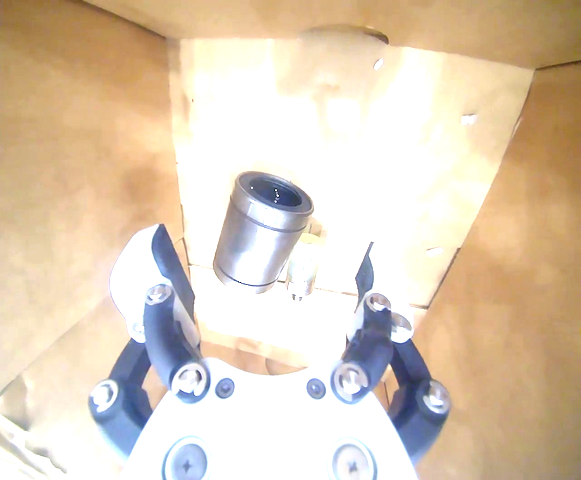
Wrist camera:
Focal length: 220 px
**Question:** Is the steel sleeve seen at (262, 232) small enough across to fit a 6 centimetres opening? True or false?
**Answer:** True

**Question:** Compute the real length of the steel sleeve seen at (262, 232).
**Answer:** About 8.2 centimetres, I think.

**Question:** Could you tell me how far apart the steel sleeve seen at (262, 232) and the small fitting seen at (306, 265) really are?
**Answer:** Looks like 6.0 centimetres.

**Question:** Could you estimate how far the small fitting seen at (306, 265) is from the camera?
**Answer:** Looks like 16.7 centimetres.

